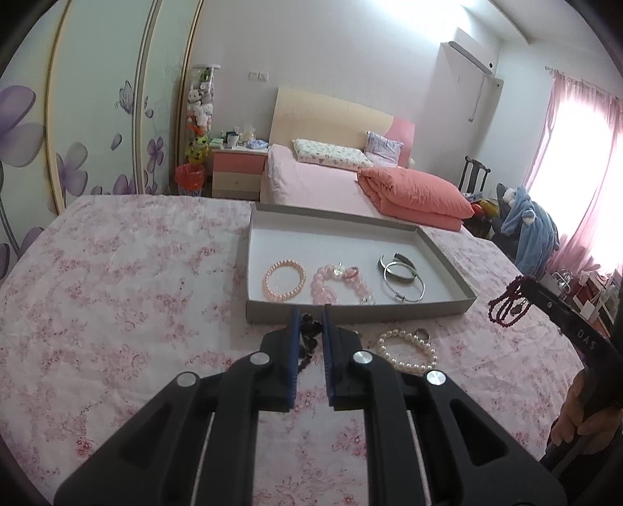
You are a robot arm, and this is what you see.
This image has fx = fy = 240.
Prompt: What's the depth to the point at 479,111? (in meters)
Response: 2.131 meters

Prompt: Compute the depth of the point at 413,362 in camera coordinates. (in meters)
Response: 0.231 meters

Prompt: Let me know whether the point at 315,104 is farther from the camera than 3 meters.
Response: No

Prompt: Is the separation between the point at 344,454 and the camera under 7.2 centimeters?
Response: No

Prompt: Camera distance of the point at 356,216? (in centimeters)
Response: 41.9 centimeters

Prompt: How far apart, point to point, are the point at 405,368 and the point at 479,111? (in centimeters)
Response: 347.7 centimeters

